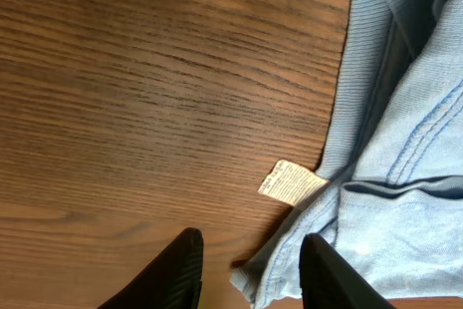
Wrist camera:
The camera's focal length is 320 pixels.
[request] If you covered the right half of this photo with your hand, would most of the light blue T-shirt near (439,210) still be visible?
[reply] no
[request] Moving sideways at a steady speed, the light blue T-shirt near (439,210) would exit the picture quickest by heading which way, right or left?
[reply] right
